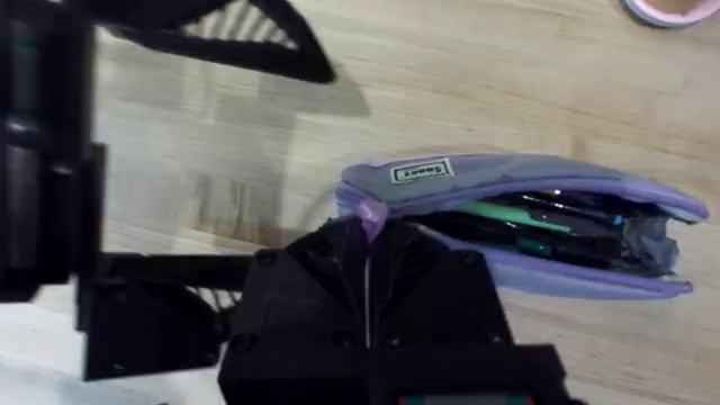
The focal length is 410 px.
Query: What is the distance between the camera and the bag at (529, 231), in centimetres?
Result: approximately 26.8 cm
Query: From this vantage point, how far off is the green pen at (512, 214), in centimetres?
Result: approximately 26.6 cm
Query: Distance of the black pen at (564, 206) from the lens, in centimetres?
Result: approximately 26.9 cm
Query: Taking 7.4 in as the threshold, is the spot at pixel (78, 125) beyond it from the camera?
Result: no
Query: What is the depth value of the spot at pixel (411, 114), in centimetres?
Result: approximately 32.5 cm
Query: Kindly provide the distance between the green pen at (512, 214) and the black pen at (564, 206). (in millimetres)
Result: approximately 36 mm
